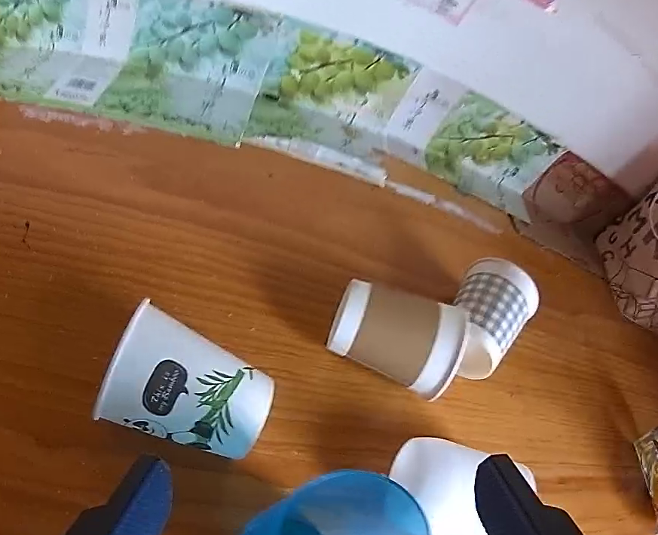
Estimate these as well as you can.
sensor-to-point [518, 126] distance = 0.513 m.
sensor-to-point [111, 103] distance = 0.407 m.
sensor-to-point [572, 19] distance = 0.398 m.
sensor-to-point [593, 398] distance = 0.428 m.
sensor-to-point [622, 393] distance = 0.459 m.
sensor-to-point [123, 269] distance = 0.308 m.
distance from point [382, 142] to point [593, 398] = 0.374 m.
